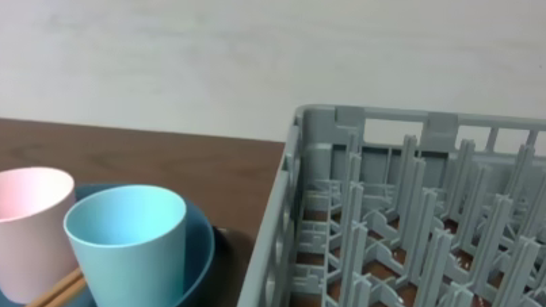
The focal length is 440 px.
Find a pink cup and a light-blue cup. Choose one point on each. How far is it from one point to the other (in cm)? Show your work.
Pink cup: pixel (18, 256), depth ≈ 29.3 cm
Light-blue cup: pixel (126, 222), depth ≈ 31.4 cm
Offset in the image plane ≈ 6.9 cm
Depth offset = 31.4 - 29.3 = 2.1 cm
Total distance = √(offset in the image plane² + depth offset²) = √(6.9² + 2.1²) = 7.2 cm
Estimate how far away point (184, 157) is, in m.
0.565
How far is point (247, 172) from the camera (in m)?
0.538
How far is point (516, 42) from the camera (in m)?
0.509
